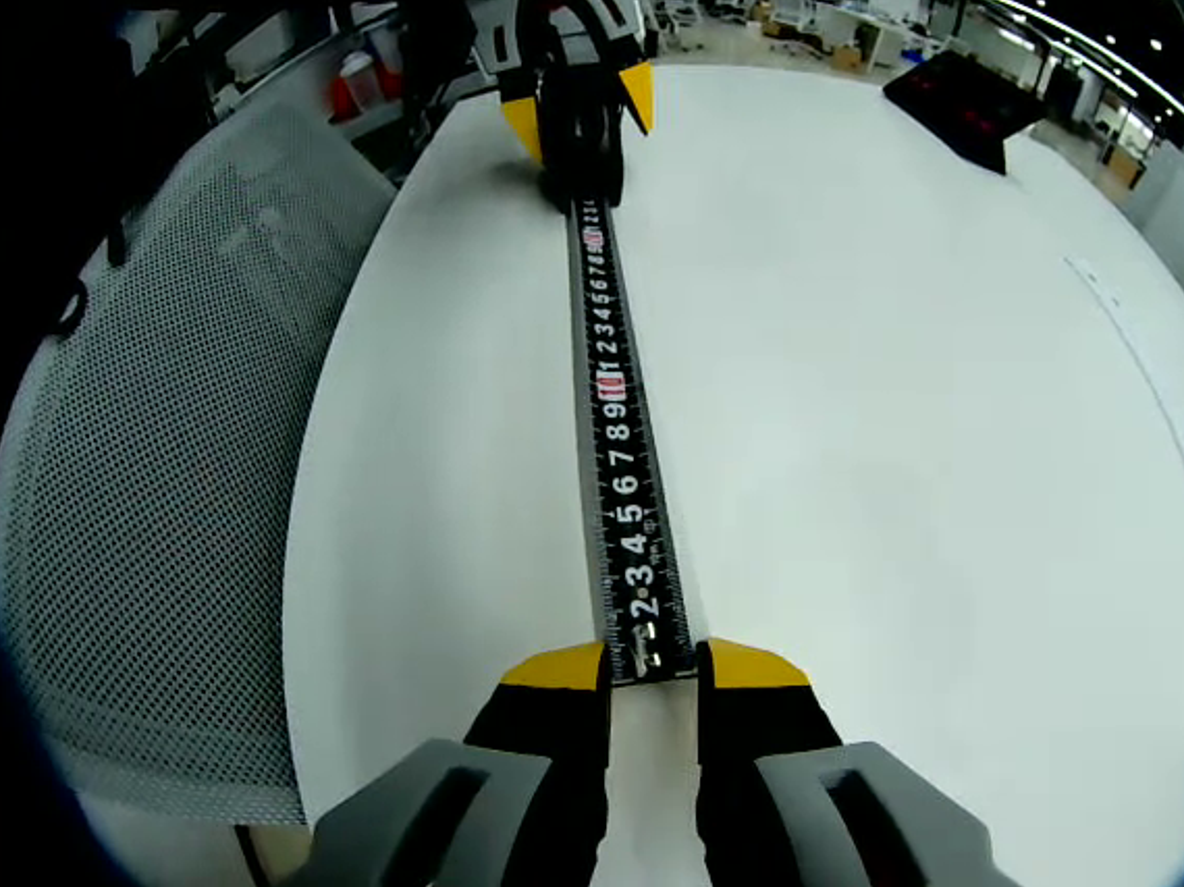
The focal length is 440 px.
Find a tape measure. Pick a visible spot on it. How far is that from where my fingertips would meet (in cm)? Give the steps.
Where the fingertips would meet: pixel (667, 625), depth ≈ 12.5 cm
Tape measure: pixel (647, 638), depth ≈ 11.2 cm
Ahead = object depth - fingertip depth = 11.2 - 12.5 = -1.3 cm
Right of the fingertips ≈ -0.6 cm
Down from the fingertips ≈ -0.2 cm
Total distance = sqrt(ahead^2 + right^2 + down^2) = sqrt((-1.3)^2 + (-0.6)^2 + (-0.2)^2) = 1.4 cm
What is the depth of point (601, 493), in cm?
14.2
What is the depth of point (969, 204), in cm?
27.0
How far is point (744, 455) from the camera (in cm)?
15.7
